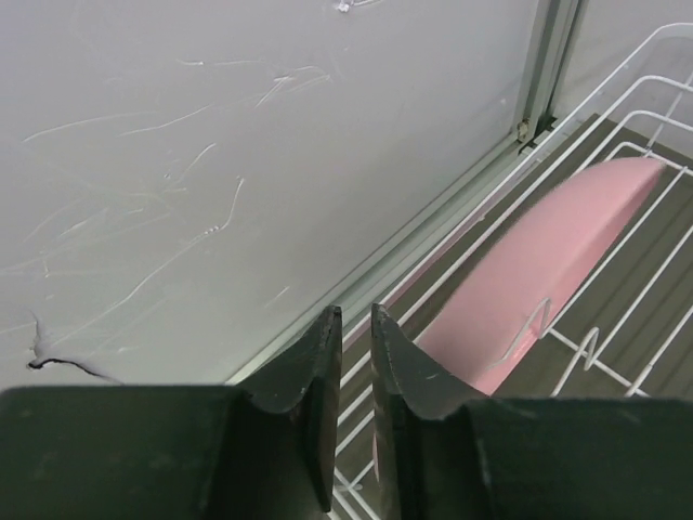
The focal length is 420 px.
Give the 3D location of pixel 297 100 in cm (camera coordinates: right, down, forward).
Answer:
(-3.3, -9.6, 25.3)

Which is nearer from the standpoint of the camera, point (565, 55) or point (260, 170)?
point (260, 170)

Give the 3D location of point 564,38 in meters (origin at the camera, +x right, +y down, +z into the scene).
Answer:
(0.191, -0.200, 0.376)

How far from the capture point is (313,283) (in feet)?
1.287

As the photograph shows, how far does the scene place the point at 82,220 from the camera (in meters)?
0.212

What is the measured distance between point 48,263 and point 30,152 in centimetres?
6.2

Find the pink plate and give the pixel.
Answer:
(541, 260)

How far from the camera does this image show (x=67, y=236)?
0.211 metres

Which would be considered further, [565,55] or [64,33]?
[565,55]

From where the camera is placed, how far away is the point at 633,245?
336mm

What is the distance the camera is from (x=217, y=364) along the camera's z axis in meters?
0.368

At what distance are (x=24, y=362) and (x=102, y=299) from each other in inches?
2.12

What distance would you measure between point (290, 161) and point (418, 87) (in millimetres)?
120

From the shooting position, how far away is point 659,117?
0.350 metres

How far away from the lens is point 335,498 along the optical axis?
28.3 centimetres

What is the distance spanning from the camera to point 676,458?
0.098 ft

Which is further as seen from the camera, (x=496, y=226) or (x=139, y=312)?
(x=496, y=226)
